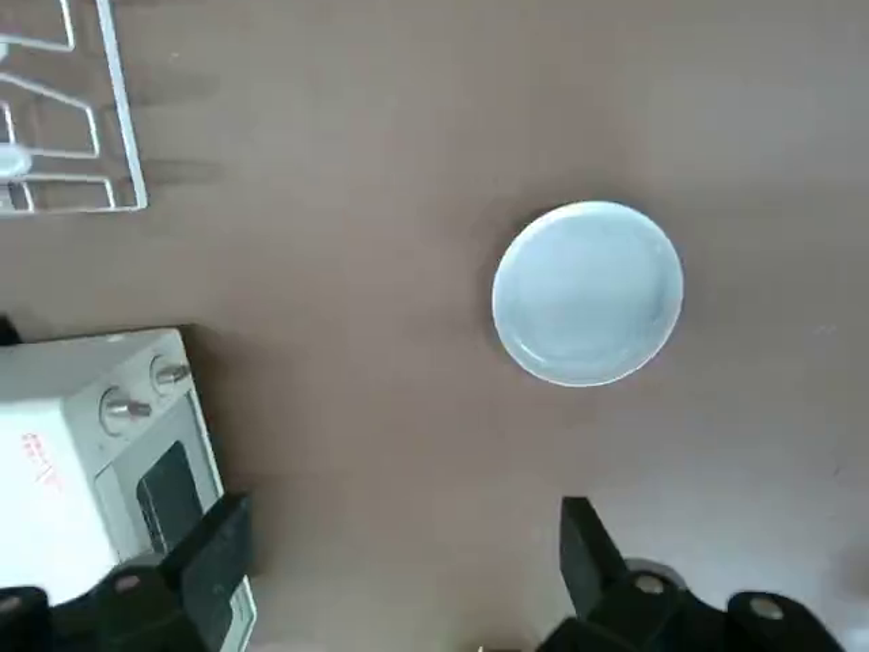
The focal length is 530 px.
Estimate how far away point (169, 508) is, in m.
0.47
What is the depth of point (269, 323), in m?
0.54
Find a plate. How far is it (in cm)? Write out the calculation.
Location: (589, 284)
Opposite edges: (493, 294), (682, 294)
Size in pixels = 682 - 493 = 189 px
Physical size ≈ 18.4 cm
Distance from the camera = focal length × physical size / size in pixels = 530 × 18.4 / 189 = 51.6 cm
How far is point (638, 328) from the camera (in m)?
0.54
